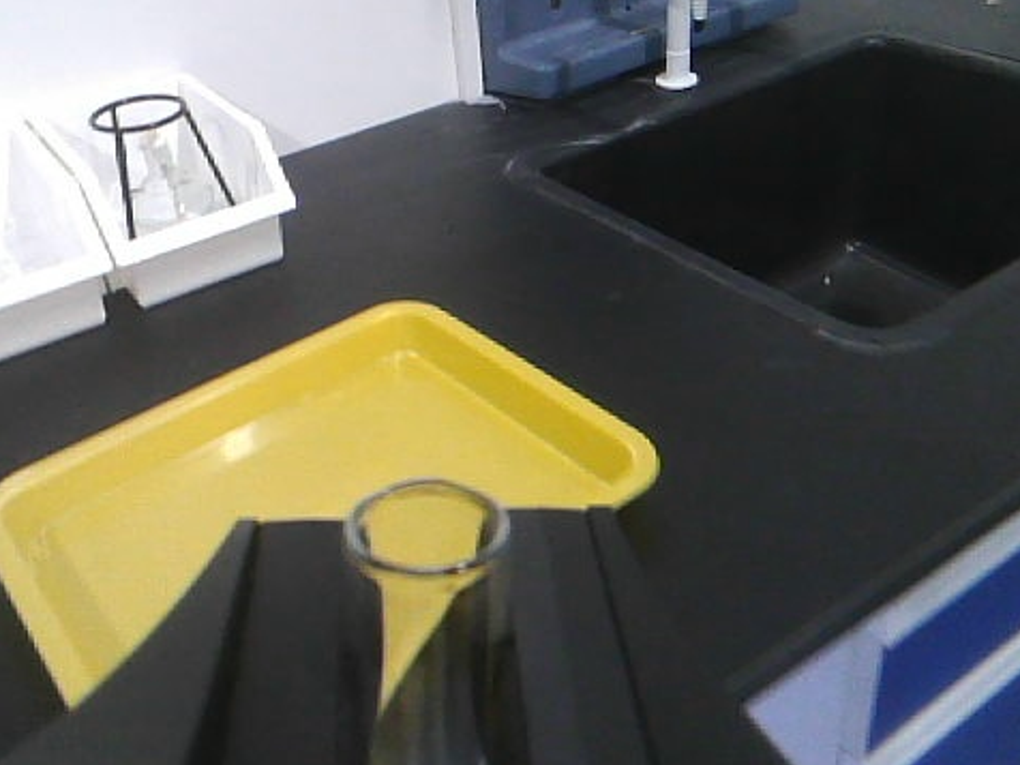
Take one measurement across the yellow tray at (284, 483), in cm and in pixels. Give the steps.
True size ≈ 33.3 cm
Endpoints: (7, 586), (558, 383)
Size in the image = sqrt((558 - 7)^2 + (586 - 383)^2) = 587 px
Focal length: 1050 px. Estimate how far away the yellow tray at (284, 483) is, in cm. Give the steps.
Distance from the camera = focal length * true size / size in the image = 1050 * 33.3 / 587 = 59.6 cm
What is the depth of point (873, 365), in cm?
69.0
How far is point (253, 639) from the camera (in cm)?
9.9
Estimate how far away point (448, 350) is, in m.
0.722
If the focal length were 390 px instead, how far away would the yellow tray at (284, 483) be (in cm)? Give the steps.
Distance from the camera = focal length * true size / size in the image = 390 * 33.3 / 587 = 22.1 cm
